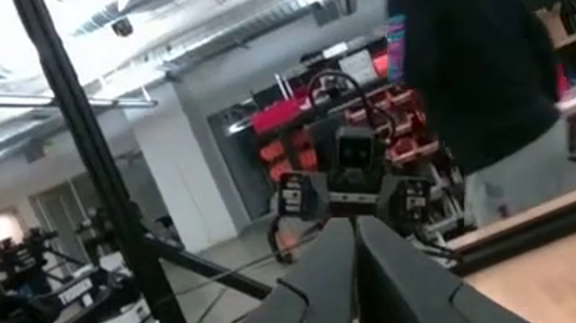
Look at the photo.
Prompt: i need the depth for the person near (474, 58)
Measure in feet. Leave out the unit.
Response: 4.6

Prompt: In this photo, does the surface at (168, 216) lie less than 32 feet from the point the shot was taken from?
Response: Yes

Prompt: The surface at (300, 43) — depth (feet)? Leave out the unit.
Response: 17.8

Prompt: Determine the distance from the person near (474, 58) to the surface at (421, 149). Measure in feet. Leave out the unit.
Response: 3.4

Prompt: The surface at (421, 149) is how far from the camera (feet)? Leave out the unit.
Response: 7.9

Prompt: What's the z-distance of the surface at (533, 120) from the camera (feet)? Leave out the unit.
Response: 4.6

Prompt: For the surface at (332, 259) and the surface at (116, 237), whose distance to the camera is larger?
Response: surface at (116, 237)

